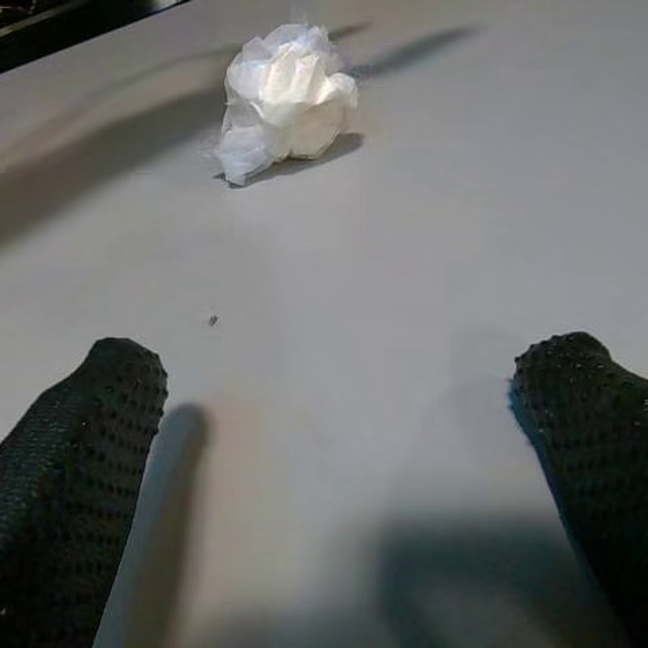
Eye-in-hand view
need width of the small fluffy white trash wad located at (x=290, y=97)
Reply in plain English.
=> About 4.4 cm.
Along the viewing direction, how far away is the small fluffy white trash wad located at (x=290, y=97)? Reply in plain English.
=> The small fluffy white trash wad located at (x=290, y=97) sits about 17.8 cm away.
